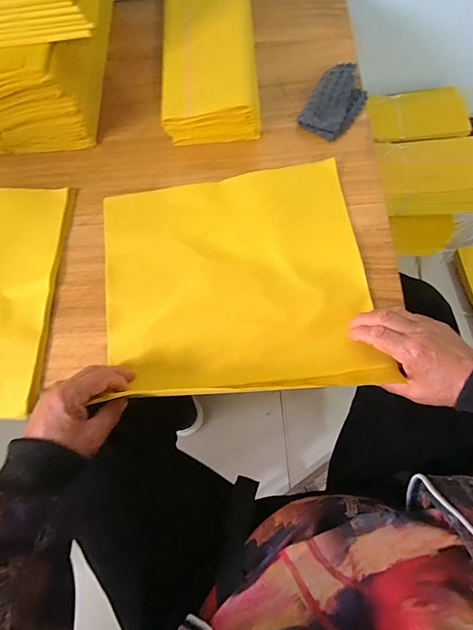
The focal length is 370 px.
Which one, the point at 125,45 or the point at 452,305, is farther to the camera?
the point at 452,305

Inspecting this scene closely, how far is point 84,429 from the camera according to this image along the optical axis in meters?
0.349

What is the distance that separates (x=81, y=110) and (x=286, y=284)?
35.9cm

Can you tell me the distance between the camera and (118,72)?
1.925 feet

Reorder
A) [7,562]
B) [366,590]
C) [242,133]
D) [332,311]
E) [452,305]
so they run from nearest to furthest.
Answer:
1. [366,590]
2. [7,562]
3. [332,311]
4. [242,133]
5. [452,305]

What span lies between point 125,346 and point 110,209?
0.625ft

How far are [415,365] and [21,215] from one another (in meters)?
0.517

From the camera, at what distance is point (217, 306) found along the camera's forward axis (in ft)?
1.464

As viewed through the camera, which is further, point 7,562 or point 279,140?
point 279,140

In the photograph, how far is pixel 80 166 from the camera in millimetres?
537

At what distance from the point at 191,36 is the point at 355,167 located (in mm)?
289

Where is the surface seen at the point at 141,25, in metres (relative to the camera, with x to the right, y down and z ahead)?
(-0.156, -0.483, 0.610)

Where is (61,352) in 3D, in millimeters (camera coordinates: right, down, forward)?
(-205, 43, 454)

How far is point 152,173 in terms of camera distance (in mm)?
525

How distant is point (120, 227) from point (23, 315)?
0.158 metres

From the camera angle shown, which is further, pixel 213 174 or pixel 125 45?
pixel 125 45

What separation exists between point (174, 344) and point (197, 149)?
290 mm

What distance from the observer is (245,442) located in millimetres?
832

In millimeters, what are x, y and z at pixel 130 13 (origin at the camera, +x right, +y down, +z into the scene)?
(-176, -507, 616)

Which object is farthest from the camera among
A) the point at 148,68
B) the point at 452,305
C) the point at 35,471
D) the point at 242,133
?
the point at 452,305

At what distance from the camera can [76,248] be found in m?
0.499

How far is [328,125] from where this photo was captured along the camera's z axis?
1.642 ft

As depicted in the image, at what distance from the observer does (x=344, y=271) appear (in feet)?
1.439
